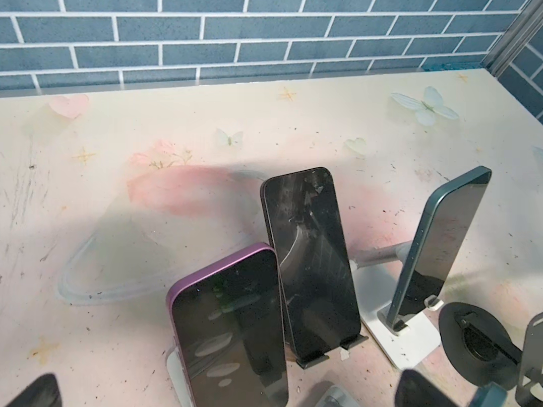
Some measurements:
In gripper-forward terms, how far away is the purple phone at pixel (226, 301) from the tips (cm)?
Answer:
8.8 cm.
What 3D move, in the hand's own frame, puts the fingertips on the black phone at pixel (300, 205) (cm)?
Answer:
Right 6.8 cm, down 5.5 cm, forward 19.5 cm.
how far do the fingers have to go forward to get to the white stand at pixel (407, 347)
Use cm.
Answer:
18.1 cm.
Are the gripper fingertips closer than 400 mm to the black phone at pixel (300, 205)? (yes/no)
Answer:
Yes.
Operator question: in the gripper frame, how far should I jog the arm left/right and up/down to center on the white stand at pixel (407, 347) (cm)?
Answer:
Right 19.2 cm, down 20.5 cm.
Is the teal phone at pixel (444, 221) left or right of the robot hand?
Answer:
Right.
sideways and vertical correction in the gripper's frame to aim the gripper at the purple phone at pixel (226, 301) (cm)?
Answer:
Right 0.3 cm, down 5.5 cm.
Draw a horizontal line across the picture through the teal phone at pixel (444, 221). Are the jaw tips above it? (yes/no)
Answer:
No.
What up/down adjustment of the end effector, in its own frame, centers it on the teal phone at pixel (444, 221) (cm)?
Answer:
Down 5.0 cm.
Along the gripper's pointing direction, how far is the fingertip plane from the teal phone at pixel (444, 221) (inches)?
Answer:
6.3 in.
